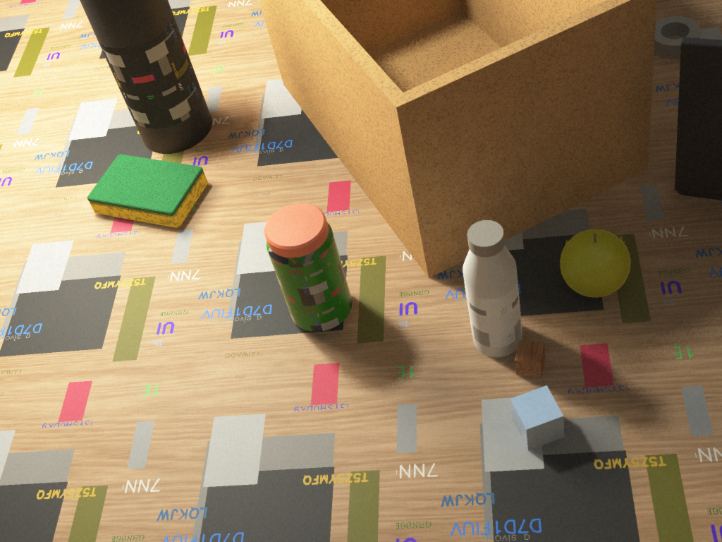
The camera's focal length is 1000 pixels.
What's the z-distance of the jar @ (308, 267) from the camera in mm? Answer in JSON.
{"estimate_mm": 896}
whats closer to the camera the cube @ (529, 358) or the sponge @ (148, 190)
Answer in JSON.
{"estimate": "cube"}
Under 2000 millimeters from the camera, the block @ (537, 418)? Answer in JSON.
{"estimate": true}
How much distance separates the camera from the surface at (323, 266) in mm? Answer in JSON.
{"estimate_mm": 906}
Give an estimate of the distance between the sponge @ (148, 190) and the block @ (537, 418). (in mm) Answer in JSON.
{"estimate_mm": 522}
